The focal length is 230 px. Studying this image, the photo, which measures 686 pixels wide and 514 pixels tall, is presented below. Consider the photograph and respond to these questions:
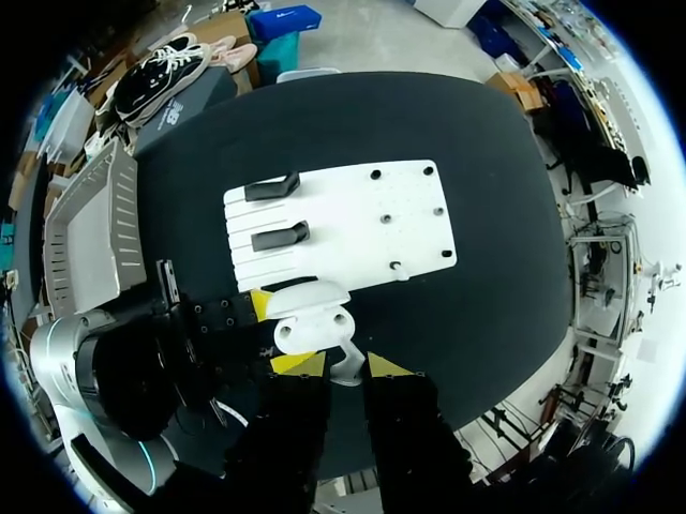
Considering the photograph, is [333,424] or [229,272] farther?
[333,424]

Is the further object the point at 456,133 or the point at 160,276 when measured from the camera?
the point at 456,133

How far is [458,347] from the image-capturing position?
1.055ft

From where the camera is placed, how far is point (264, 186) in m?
0.240

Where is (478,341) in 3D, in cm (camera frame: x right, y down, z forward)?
(22.5, 12.4, 32.8)

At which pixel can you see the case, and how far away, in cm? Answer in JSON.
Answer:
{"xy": [313, 313], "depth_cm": 13.2}

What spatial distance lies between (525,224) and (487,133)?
0.629ft

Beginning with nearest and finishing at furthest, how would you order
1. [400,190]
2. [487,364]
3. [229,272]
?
[229,272] < [400,190] < [487,364]

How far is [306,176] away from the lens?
268mm

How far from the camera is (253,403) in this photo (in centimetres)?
27.8

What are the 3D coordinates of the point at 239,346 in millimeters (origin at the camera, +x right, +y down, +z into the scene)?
(-74, 53, 136)

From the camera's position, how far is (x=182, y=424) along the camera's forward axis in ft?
0.848

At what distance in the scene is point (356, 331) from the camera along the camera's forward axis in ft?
0.963

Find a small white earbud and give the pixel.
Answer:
(345,367)

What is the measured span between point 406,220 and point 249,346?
0.790ft

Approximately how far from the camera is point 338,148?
0.914ft

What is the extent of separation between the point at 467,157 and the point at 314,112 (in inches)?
10.10

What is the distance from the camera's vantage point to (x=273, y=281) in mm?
268

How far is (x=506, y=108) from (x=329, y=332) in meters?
0.591
